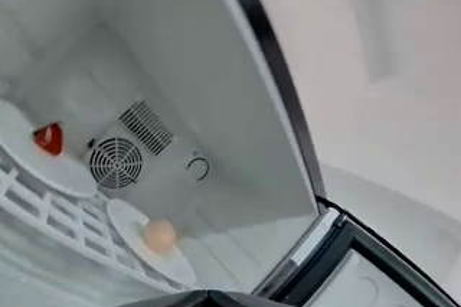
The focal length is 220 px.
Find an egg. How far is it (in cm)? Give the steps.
Pixel: (157, 235)
Opposite edges: (146, 223), (172, 248)
Size in pixels = sqrt((172 - 146)^2 + (248 - 223)^2) = 36 px
Real size ≈ 4.6 cm
Depth = focal length * real size / size in pixels = 220 * 4.6 / 36 = 28.1 cm
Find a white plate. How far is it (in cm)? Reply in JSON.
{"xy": [10, 127], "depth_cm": 16.6}
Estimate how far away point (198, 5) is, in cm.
12.4
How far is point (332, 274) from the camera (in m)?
0.229
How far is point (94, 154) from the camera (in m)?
0.290
